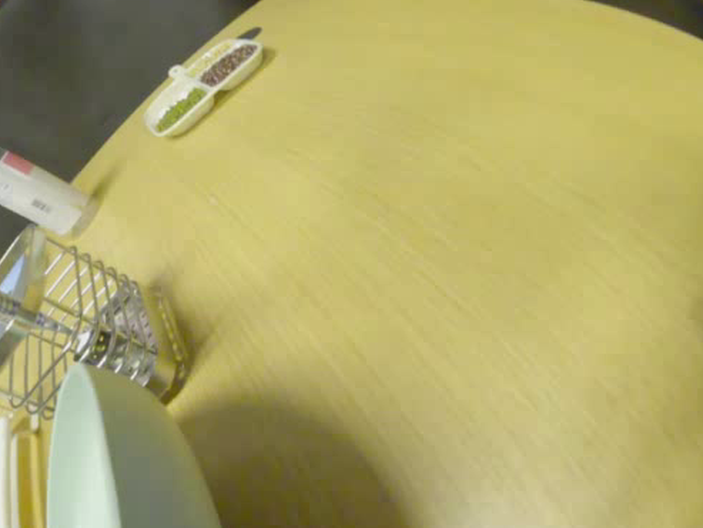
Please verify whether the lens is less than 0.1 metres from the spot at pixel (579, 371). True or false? false
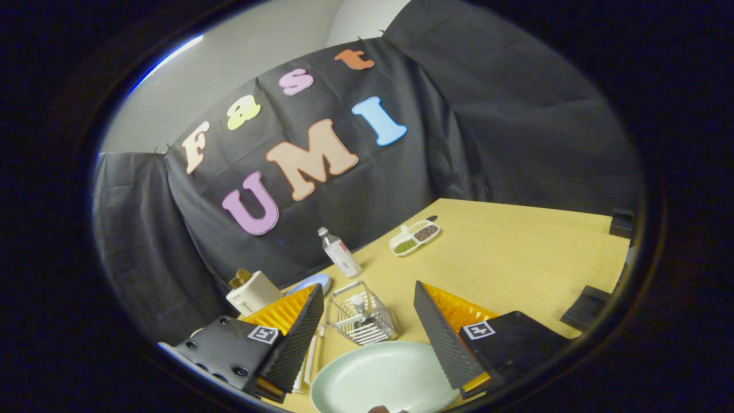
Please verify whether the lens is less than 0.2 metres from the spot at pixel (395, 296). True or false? false
